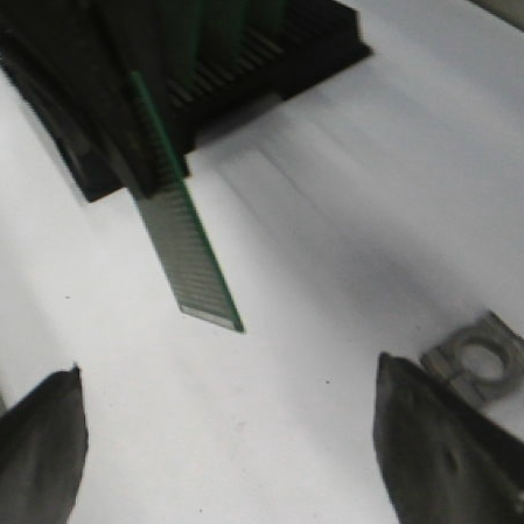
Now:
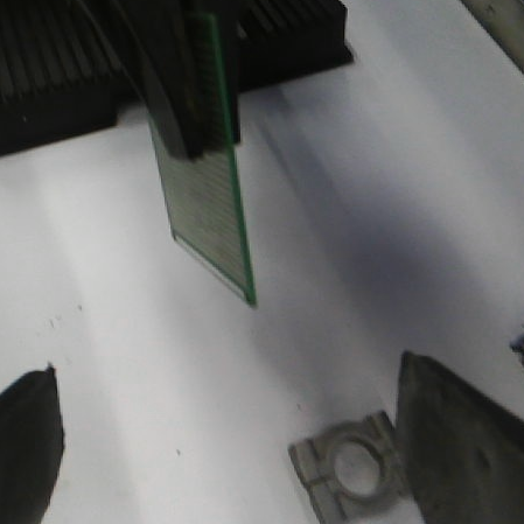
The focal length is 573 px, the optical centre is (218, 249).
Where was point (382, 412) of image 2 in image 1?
[491, 313]
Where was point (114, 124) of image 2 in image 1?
[194, 147]
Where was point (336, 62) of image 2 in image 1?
[359, 57]
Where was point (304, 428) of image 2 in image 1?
[429, 341]
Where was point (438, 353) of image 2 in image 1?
[521, 259]
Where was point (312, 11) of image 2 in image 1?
[330, 19]
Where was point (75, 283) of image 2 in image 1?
hidden
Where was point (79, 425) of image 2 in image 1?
[242, 380]
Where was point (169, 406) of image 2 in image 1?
[310, 350]
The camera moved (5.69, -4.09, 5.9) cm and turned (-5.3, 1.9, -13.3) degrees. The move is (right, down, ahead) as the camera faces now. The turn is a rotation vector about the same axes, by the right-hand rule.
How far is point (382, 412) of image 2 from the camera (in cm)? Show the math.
Same point in image 1: (491, 313)
Lens distortion: small
Without the rotation = (491, 313) rotated by (5.3, -1.9, 13.3) degrees = (450, 317)
Parallax in y = 317 − 412 = -95 px
Pixels from centre = 317 − 249 = 68 px
Depth = (focal length × move down − pixels from centre × move ahead) ÷ parallax = (573 × (-4.09) − 68 × 5.9) ÷ (-95) = (-2343.57 − 401.2) ÷ (-95) = -2744.77 ÷ (-95) = 28.9 cm
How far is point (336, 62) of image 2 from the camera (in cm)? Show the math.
Same point in image 1: (359, 57)
Lens distortion: small
Without the rotation = (359, 57) rotated by (5.3, -1.9, 13.3) degrees = (391, 35)
Parallax in x = 391 − 336 = 55 px
Pixels from centre = 391 − 218 = 173 px
Depth = (focal length × move right − pixels from centre × move ahead) ÷ parallax = (573 × 5.69 − 173 × 5.9) ÷ 55 = (3260.37 − 1020.7) ÷ 55 = 2239.67 ÷ 55 = 40.7 cm
